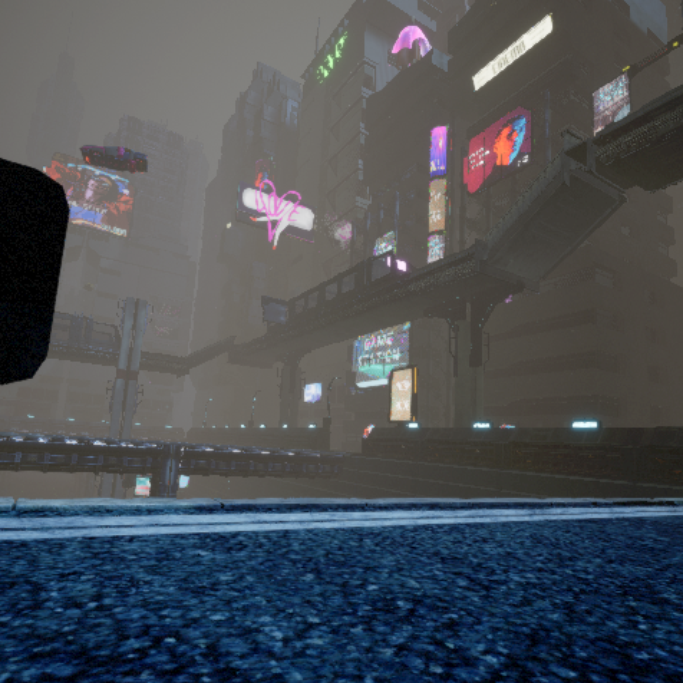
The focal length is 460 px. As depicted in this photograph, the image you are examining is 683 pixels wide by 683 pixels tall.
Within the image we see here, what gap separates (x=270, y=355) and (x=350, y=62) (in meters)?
52.3

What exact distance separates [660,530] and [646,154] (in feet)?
77.0

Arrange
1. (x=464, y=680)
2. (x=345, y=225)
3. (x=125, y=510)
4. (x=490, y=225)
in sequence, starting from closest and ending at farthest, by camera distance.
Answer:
(x=464, y=680) → (x=125, y=510) → (x=490, y=225) → (x=345, y=225)

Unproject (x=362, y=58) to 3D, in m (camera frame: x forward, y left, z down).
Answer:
(74.90, -2.85, -43.55)

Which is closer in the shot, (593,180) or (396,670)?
(396,670)

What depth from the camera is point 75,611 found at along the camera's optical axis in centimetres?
111

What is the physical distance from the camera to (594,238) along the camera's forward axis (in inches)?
1439

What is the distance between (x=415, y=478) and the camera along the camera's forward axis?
27.6 meters

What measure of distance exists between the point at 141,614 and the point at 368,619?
0.61m

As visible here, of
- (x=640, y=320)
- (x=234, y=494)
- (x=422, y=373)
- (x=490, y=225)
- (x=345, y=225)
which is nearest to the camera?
(x=640, y=320)

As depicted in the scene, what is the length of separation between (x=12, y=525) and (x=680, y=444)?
20902 millimetres

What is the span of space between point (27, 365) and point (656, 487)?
66.0 ft

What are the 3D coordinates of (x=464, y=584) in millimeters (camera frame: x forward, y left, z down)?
(1661, -446, 898)

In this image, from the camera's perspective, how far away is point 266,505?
327cm

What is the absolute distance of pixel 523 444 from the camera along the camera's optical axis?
22566 mm

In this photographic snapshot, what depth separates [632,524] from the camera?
378 cm

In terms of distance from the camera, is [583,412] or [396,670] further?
[583,412]

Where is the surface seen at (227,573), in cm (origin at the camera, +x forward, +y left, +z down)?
(156, 41, 83)

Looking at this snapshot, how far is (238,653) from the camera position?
97 cm

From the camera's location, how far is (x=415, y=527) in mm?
2847

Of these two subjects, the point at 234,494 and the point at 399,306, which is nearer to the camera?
the point at 399,306

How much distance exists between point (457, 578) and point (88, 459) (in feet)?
91.4

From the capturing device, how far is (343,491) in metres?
33.2
